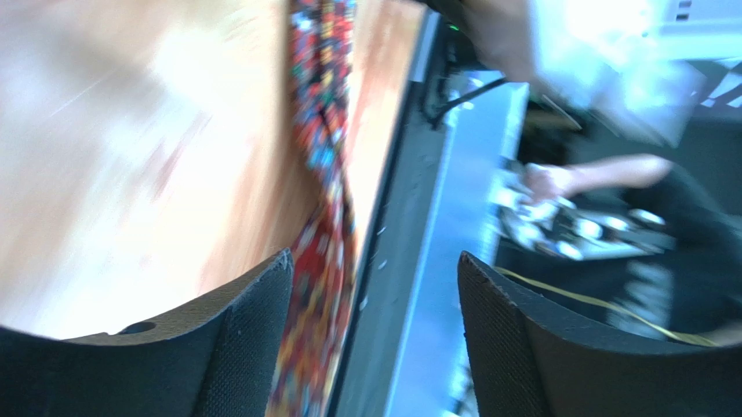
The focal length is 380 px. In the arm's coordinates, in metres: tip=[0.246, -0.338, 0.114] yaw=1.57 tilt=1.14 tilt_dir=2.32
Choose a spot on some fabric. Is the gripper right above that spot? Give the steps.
Fabric: pixel (323, 248)
Where the gripper would land: (211, 223)
Gap right in the picture ≈ 0.089 m
Gap up in the picture ≈ -0.036 m
Picture right, in the arm's axes = (cos(yaw), sin(yaw)) = (cos(1.57), sin(1.57)) = (0.001, 1.000)
Picture up, in the arm's axes = (-sin(yaw), cos(yaw)) = (-1.000, 0.001)
Move = gap right × picture right + gap up × picture up = 0.089 × (0.001, 1.000) + (-0.036) × (-1.000, 0.001) = (0.036, 0.089) m
Target = tip + move = (0.246, -0.338) + (0.036, 0.089) = (0.282, -0.249) m
Distance to move = √(0.036² + 0.089²) = 0.096 m
Lined up (within 0.02 m)? 0.096 ≥ 0.02, so no
